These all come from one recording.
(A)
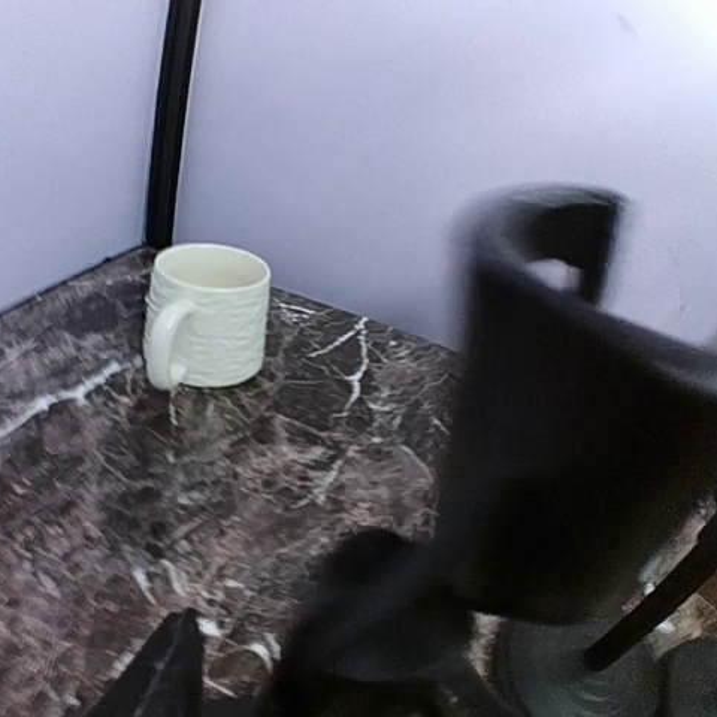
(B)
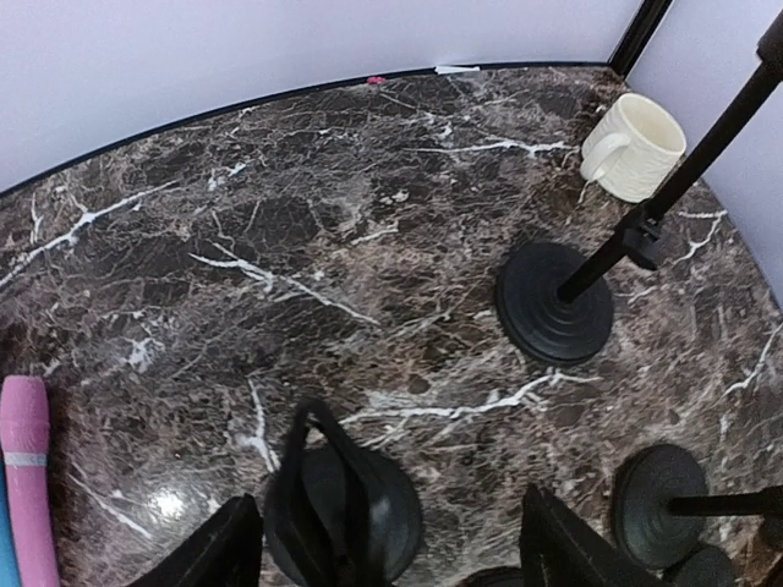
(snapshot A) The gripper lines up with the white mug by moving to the left.
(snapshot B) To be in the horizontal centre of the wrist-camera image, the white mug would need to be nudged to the left.
